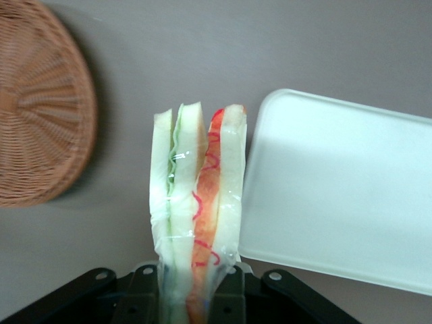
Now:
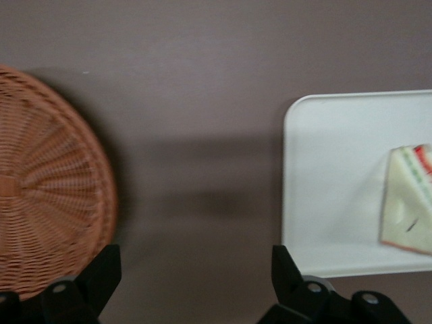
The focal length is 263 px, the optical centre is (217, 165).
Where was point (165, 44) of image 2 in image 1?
[173, 11]
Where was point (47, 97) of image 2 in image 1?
[55, 29]
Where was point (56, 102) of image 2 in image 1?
[62, 36]
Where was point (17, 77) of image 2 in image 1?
[34, 5]
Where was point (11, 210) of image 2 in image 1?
[5, 124]
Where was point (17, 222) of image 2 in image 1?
[8, 136]
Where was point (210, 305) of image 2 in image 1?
hidden
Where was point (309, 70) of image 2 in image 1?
[296, 68]
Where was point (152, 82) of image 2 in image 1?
[153, 43]
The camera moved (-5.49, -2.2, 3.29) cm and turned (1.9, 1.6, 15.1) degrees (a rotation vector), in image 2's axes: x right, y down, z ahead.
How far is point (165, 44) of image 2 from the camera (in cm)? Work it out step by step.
In image 1: (173, 11)
Lens distortion: small
Corrected for the turn = (173, 11) rotated by (-1.9, -1.6, -15.1) degrees = (129, 39)
Shift in x = 129 - 165 = -36 px
Pixels from centre = 129 - 217 = -88 px
Depth = (focal length × move right - pixels from centre × move ahead) / shift = (263 × (-5.49) - (-88) × 3.29) / (-36) = (-1443.87 - (-289.52)) / (-36) = -1154.35 / (-36) = 32.1 cm
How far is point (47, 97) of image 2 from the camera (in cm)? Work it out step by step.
In image 1: (55, 29)
Lens distortion: small
Corrected for the turn = (55, 29) rotated by (-1.9, -1.6, -15.1) degrees = (18, 85)
Shift in x = 18 - 47 = -29 px
Pixels from centre = 18 - 217 = -199 px
Depth = (focal length × move right - pixels from centre × move ahead) / shift = (263 × (-5.49) - (-199) × 3.29) / (-29) = (-1443.87 - (-654.71)) / (-29) = -789.16 / (-29) = 27.2 cm
